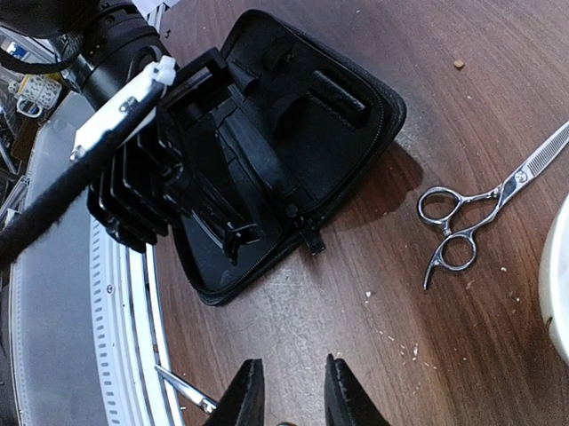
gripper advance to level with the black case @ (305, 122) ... 16.6 centimeters
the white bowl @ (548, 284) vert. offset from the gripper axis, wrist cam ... up by 1.9 centimeters
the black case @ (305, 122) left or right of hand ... right
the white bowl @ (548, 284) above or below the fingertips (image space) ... above
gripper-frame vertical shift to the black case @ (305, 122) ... up by 6.0 centimeters
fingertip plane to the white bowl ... 1.2 centimeters
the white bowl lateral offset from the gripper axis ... right by 11.2 centimeters
